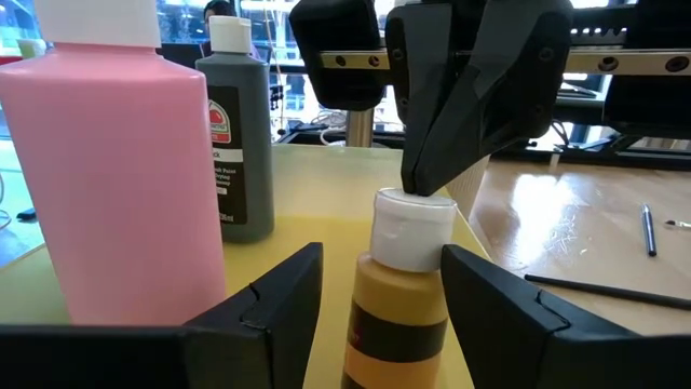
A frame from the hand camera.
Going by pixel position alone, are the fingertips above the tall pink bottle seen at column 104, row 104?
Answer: No.
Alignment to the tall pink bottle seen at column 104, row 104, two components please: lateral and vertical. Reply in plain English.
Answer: Before approaching the tall pink bottle seen at column 104, row 104, the arm must first move 6.7 cm to the left and 4.8 cm up.
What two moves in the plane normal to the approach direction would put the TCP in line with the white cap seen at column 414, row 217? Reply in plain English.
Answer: The alignment correction needed for the white cap seen at column 414, row 217 in the gripper frame is 0.9 cm to the right and 1.5 cm up.
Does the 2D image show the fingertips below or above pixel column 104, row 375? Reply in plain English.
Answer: The fingertips appear above pixel column 104, row 375 in the 2D image.
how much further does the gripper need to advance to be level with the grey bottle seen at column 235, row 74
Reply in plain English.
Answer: The approach depth from the fingertips to the grey bottle seen at column 235, row 74 is about 14.8 cm.
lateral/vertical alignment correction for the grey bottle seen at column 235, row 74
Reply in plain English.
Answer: Getting the TCP in line with the grey bottle seen at column 235, row 74 takes 8.5 cm to the left and 5.4 cm up.
